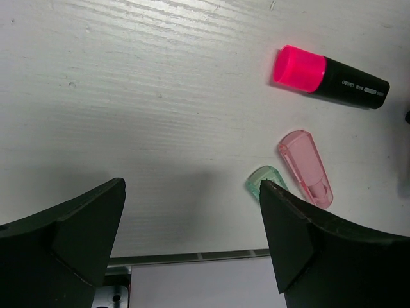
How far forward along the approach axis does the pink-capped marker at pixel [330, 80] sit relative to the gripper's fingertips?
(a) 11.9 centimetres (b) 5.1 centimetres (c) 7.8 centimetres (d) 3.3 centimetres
c
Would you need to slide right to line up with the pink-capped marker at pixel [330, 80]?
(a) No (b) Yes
b
